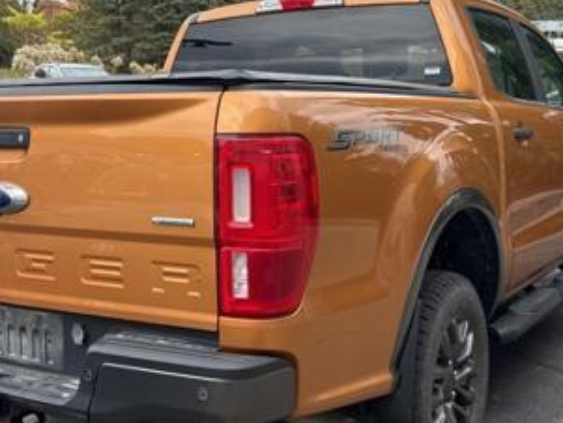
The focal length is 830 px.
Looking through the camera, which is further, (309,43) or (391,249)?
(309,43)

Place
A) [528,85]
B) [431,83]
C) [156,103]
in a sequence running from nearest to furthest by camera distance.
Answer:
[156,103]
[431,83]
[528,85]

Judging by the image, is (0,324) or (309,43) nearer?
(0,324)

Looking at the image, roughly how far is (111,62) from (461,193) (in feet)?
152

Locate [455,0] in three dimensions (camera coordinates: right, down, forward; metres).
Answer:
(0.82, -0.99, 3.92)

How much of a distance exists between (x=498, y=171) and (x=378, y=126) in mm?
1132

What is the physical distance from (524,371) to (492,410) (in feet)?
2.07

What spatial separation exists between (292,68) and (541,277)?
1832 mm

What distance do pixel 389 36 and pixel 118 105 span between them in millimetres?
1876

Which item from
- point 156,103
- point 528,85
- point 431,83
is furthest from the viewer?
point 528,85

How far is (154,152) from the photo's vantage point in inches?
93.1

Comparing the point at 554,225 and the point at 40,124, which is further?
the point at 554,225

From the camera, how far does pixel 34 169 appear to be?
259cm

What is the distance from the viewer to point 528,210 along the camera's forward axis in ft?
13.3

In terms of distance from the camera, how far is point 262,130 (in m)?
2.27

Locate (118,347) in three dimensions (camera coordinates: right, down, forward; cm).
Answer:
(-47, 39, 239)

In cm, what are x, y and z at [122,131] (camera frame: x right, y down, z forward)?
(-47, -24, 244)

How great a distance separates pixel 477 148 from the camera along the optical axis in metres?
3.42

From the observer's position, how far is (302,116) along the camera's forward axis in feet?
7.75

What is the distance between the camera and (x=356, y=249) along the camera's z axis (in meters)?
2.57

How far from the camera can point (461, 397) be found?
3.32 metres

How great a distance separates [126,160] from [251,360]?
68 centimetres

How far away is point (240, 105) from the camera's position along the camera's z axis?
7.49 ft
